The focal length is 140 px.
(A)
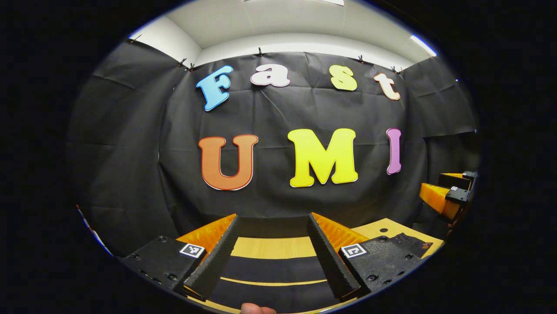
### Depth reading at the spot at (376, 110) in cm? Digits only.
64.4

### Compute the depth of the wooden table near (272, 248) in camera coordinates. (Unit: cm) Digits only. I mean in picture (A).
51.3

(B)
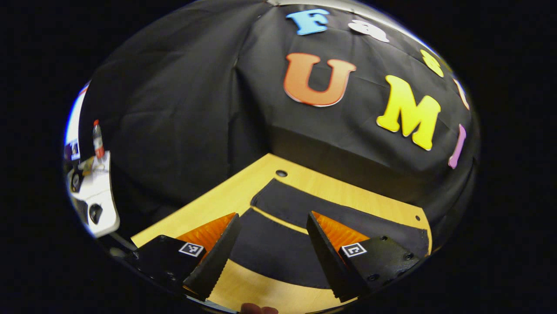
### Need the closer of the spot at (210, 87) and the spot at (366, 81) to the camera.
spot at (366, 81)

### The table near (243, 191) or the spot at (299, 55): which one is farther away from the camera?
spot at (299, 55)

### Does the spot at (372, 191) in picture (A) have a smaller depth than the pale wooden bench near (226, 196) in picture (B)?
no

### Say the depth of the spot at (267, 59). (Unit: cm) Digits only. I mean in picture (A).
68.3

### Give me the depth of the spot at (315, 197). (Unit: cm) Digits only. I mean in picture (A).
61.2

